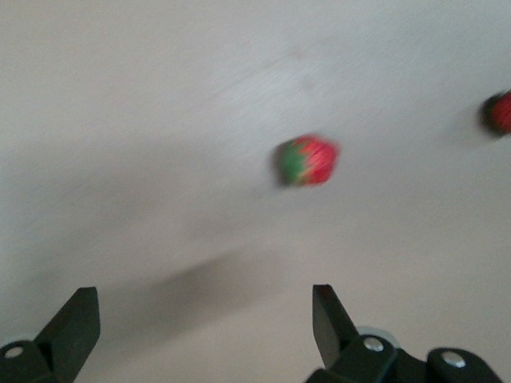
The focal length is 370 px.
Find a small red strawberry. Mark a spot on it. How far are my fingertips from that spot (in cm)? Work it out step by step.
Where the fingertips would meet: pixel (206, 291), depth ≈ 16.4 cm
Small red strawberry: pixel (504, 112), depth ≈ 24.1 cm
Forward = object depth - fingertip depth = 24.1 - 16.4 = 7.7 cm
Right of the fingertips ≈ 19.4 cm
Down from the fingertips ≈ -9.1 cm
Total distance = √(forward² + right² + down²) = √(7.7² + 19.4² + (-9.1)²) = 22.8 cm
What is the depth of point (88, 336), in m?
0.14
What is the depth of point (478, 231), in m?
0.26
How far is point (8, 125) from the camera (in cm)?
21.0
